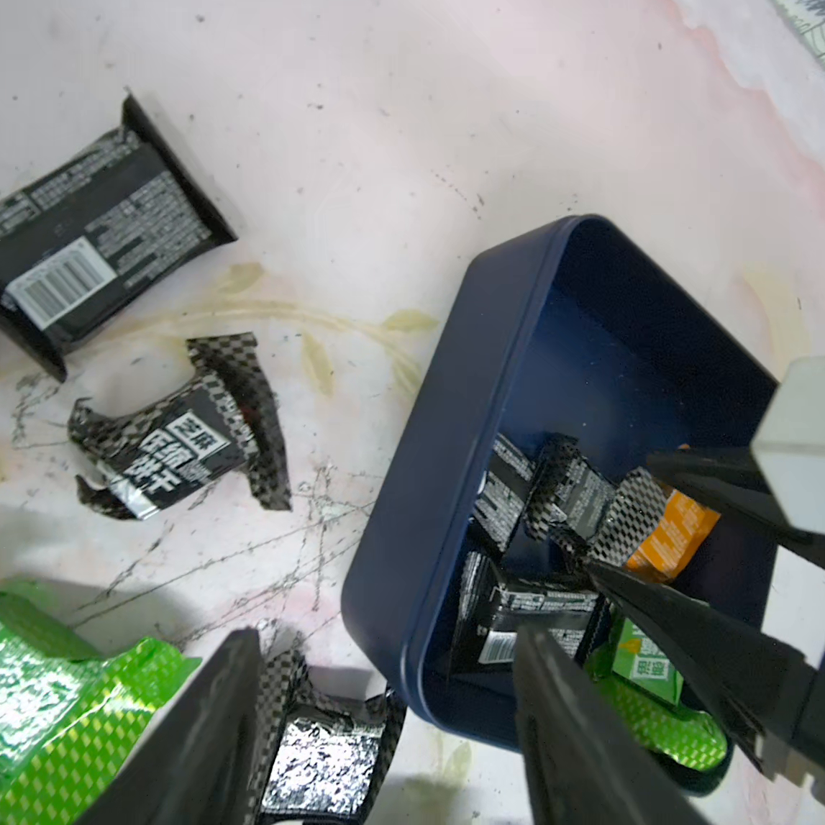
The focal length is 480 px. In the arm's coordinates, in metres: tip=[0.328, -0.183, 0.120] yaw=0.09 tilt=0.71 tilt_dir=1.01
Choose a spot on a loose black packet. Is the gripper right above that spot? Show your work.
Loose black packet: pixel (328, 745)
Where the gripper would land: (263, 542)
Error right in the picture ≈ 0.021 m
Error up in the picture ≈ -0.068 m
Picture right, in the arm's axes = (cos(yaw), sin(yaw)) = (cos(0.09), sin(0.09)) = (0.996, 0.090)
Picture up, in the arm's axes = (-sin(yaw), cos(yaw)) = (-0.090, 0.996)
Move = error right × picture right + error up × picture up = 0.021 × (0.996, 0.090) + (-0.068) × (-0.090, 0.996) = (0.027, -0.066) m
Target = tip + move = (0.328, -0.183) + (0.027, -0.066) = (0.355, -0.249) m
Length of the move = √(0.027² + (-0.066)²) = 0.071 m
Lined up (within 0.02 m)? 0.071 ≥ 0.02, so no
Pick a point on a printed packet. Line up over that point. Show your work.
Printed packet: pixel (170, 455)
Where the gripper would land: (263, 542)
Error right in the picture ≈ -0.035 m
Error up in the picture ≈ 0.034 m
Picture right, in the arm's axes = (cos(yaw), sin(yaw)) = (cos(0.09), sin(0.09)) = (0.996, 0.090)
Picture up, in the arm's axes = (-sin(yaw), cos(yaw)) = (-0.090, 0.996)
Move = error right × picture right + error up × picture up = -0.035 × (0.996, 0.090) + 0.034 × (-0.090, 0.996) = (-0.038, 0.031) m
Target = tip + move = (0.328, -0.183) + (-0.038, 0.031) = (0.290, -0.152) m
Length of the move = √((-0.038)² + 0.031²) = 0.049 m
Lined up before moving (within 0.02 m)? 0.049 ≥ 0.02, so no
